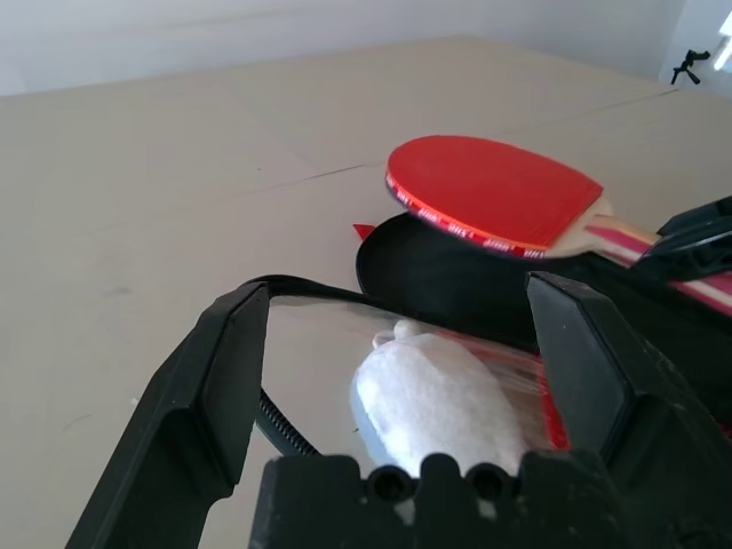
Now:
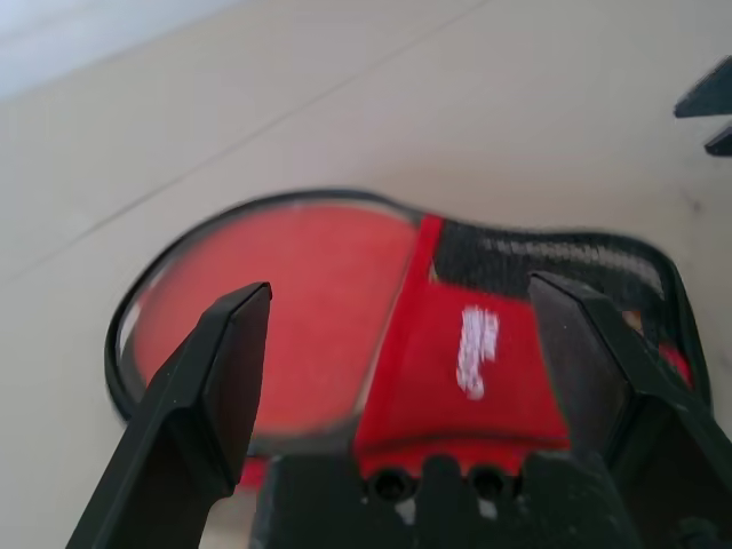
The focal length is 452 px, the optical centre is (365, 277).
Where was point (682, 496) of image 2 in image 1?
on the gripper
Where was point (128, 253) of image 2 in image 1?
[339, 217]
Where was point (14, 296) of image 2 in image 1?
[258, 222]
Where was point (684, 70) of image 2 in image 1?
out of view
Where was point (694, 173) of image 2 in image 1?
out of view
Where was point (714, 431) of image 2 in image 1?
on the gripper
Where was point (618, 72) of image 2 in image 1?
out of view
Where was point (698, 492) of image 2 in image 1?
on the gripper
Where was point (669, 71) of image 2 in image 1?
out of view
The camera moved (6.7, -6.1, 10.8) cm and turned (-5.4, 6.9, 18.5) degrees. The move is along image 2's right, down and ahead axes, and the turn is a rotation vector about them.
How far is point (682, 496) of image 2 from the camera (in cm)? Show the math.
In image 1: it moves with the camera, so can't triangulate
Depth by eye ≈ 6.5 cm
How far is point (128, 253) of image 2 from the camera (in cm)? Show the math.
In image 1: (339, 217)
Lens distortion: small
With the camera's turn undone = (339, 217) rotated by (5.4, -6.9, -18.5) degrees = (258, 193)
Parallax in x = 258 − 128 = 130 px
Pixels from centre = 258 − 365 = -107 px
Depth = (focal length × move right − pixels from centre × move ahead) ÷ parallax = (452 × 6.7 − (-107) × 10.8) ÷ 130 = (3028.4 − (-1155.6)) ÷ 130 = 4184 ÷ 130 = 32.2 cm
